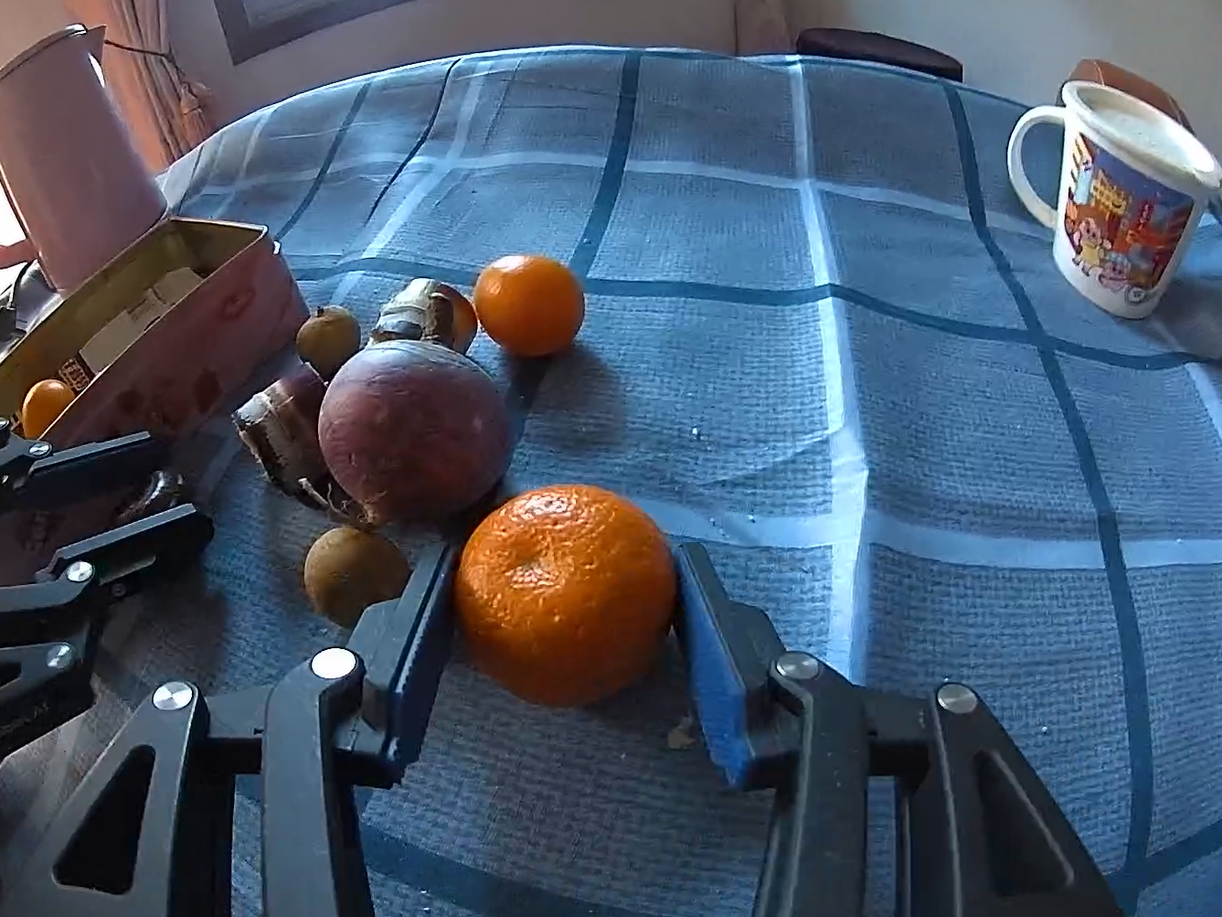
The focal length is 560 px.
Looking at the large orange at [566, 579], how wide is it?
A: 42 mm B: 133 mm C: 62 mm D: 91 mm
A
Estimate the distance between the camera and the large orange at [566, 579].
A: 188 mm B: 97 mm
B
